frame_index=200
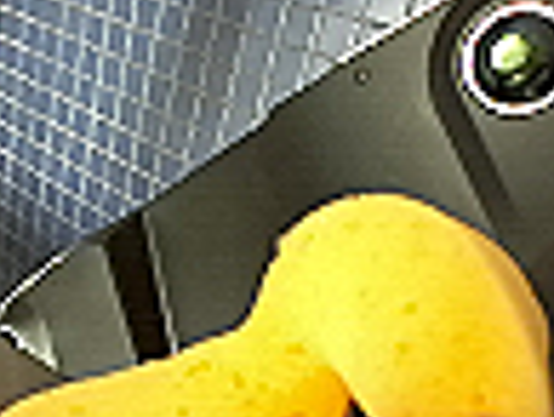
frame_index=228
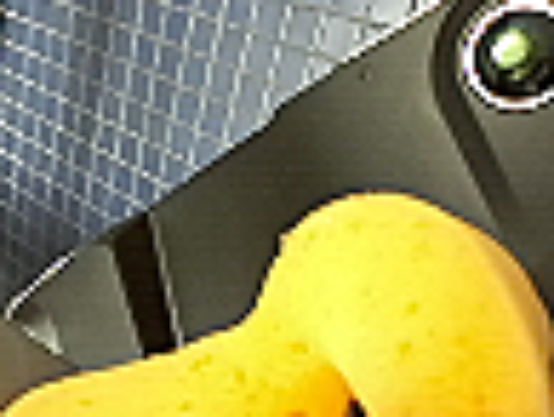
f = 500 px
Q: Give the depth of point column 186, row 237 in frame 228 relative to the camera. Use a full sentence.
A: Relative to the camera, point column 186, row 237 in frame 228 sits at a depth of 461 mm.
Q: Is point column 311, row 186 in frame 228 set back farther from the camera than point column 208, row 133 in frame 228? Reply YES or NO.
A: NO
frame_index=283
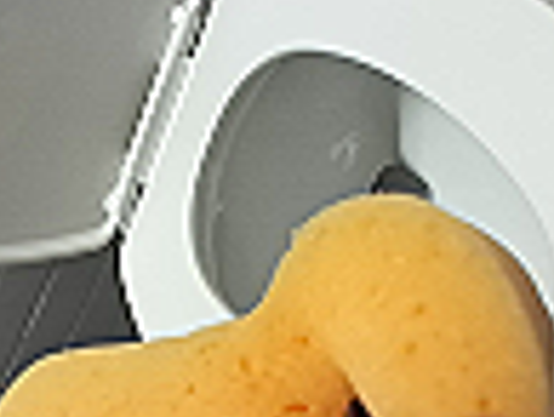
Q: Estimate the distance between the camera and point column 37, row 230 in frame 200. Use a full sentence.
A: The camera's distance to point column 37, row 230 in frame 200 comes out to 1007 mm.
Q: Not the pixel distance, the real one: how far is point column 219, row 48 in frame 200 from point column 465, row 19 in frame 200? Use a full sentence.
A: A straight line from point column 219, row 48 in frame 200 to point column 465, row 19 in frame 200 would be 491 mm long.
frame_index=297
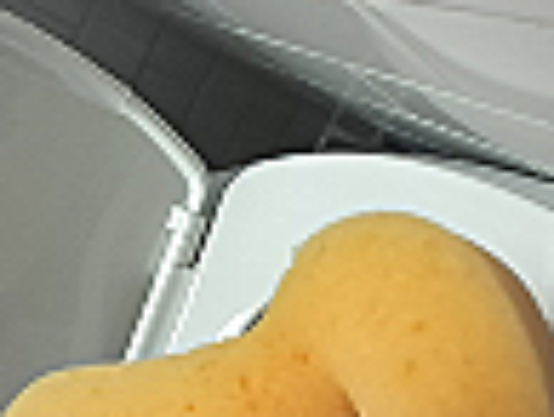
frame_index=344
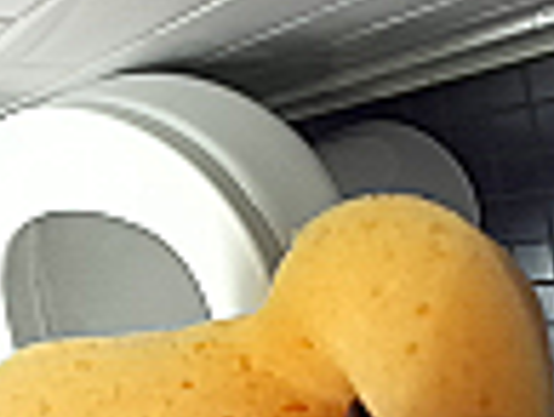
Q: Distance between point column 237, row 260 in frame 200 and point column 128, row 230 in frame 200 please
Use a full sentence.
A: Point column 237, row 260 in frame 200 and point column 128, row 230 in frame 200 are 125 mm apart.
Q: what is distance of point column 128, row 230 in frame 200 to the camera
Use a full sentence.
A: The camera is separated from point column 128, row 230 in frame 200 by 475 mm.
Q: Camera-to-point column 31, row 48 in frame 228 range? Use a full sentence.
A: Point column 31, row 48 in frame 228 is at a depth of 946 mm.
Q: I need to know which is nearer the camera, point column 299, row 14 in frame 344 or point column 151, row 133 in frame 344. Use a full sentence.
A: Between point column 151, row 133 in frame 344 and point column 299, row 14 in frame 344, the nearer to the camera turns out to be point column 151, row 133 in frame 344.
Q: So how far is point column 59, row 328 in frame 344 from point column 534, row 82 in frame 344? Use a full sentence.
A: The real-world distance between point column 59, row 328 in frame 344 and point column 534, row 82 in frame 344 is approximately 586 mm.
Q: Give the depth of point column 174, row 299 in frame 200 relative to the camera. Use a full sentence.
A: From where the picture was taken, point column 174, row 299 in frame 200 is about 454 mm away.
